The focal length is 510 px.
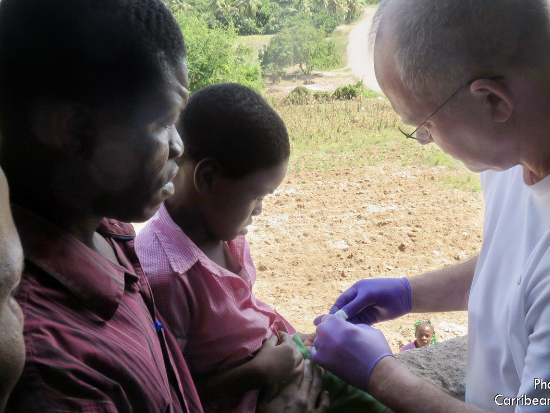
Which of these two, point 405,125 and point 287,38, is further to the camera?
point 287,38

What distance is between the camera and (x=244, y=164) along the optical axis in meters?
1.27

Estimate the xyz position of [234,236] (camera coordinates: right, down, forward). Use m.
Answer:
(-0.10, 0.08, 1.33)

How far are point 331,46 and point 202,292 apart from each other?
42.8ft

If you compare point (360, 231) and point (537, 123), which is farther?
point (360, 231)

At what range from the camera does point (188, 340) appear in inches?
45.8

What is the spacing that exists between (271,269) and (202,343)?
412cm

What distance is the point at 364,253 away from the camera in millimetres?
5429

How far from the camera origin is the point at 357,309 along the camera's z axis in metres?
1.80

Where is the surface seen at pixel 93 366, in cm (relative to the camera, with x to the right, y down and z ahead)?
(-22, 20, 64)

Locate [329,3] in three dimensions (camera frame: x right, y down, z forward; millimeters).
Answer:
(1293, -4826, 12031)

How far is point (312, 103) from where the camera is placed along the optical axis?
10.7 m

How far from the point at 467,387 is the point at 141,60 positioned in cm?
122

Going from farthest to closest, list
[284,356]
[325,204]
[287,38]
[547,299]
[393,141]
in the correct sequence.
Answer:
[287,38], [393,141], [325,204], [284,356], [547,299]

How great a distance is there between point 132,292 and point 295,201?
5.91 metres

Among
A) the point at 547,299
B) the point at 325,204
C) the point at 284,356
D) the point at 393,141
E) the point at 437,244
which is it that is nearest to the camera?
the point at 547,299

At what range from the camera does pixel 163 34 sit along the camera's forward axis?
2.42ft

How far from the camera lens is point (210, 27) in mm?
10744

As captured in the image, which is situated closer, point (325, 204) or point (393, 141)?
point (325, 204)

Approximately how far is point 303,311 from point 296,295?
29 centimetres

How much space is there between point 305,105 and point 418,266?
594cm

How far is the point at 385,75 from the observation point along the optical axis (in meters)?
1.24

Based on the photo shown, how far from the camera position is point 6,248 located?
31cm
